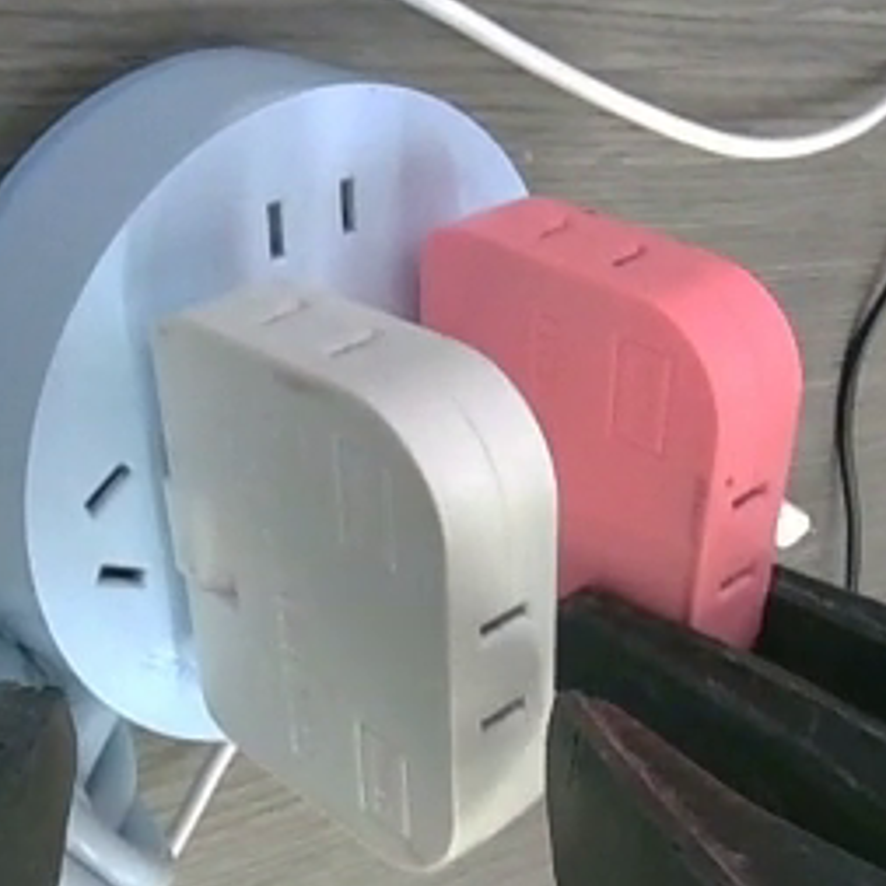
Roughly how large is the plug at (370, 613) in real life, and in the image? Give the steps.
Actual size ≈ 6.6 cm
Endpoints: (345, 299), (391, 858)
Size in pixels = √((391 − 345)² + (858 − 299)²) = 561 px
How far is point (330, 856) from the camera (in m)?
0.296
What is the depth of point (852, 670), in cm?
18.2
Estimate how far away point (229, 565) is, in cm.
17.3
